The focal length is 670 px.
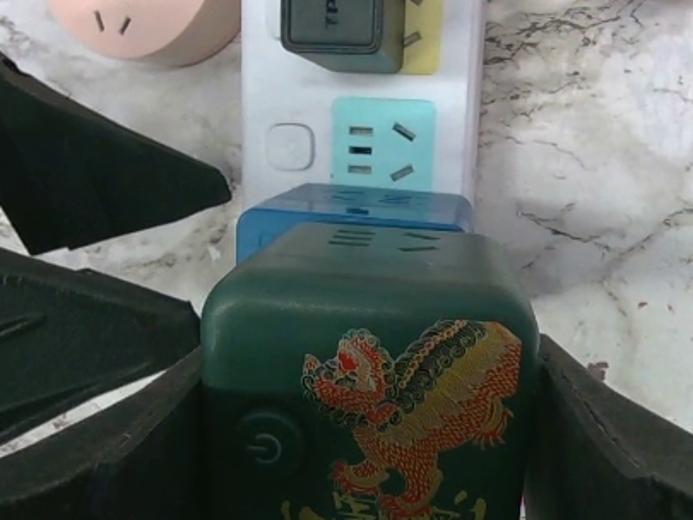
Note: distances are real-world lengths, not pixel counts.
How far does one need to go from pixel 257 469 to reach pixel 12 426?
0.081 metres

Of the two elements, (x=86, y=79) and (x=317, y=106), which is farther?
(x=86, y=79)

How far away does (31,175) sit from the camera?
24.1 cm

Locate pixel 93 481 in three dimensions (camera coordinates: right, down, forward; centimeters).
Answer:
(-2.9, 2.6, 8.0)

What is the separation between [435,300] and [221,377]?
3.7cm

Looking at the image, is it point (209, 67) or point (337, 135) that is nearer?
point (337, 135)

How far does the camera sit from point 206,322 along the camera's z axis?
0.112 metres

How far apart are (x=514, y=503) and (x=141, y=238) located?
256 mm

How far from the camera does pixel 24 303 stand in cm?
15.3

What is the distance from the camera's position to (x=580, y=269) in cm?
23.0

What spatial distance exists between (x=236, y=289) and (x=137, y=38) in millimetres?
193

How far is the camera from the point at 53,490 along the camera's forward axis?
0.073 meters

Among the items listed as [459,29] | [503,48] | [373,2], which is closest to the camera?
[373,2]

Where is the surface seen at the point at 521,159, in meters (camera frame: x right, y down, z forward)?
(0.062, -0.035, 0.233)

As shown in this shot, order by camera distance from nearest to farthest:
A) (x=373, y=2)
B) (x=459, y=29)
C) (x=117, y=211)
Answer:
(x=373, y=2), (x=459, y=29), (x=117, y=211)

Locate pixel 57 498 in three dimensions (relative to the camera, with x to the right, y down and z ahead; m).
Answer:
(-0.030, 0.025, 0.073)

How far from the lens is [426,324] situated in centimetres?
10.5

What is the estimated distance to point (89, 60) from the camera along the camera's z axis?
12.69 inches

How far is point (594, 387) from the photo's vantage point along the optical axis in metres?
0.104

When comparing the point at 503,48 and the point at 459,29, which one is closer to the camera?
the point at 459,29

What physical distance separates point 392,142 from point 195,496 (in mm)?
136

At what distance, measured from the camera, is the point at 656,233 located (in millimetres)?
216

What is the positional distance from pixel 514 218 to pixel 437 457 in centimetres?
14.6
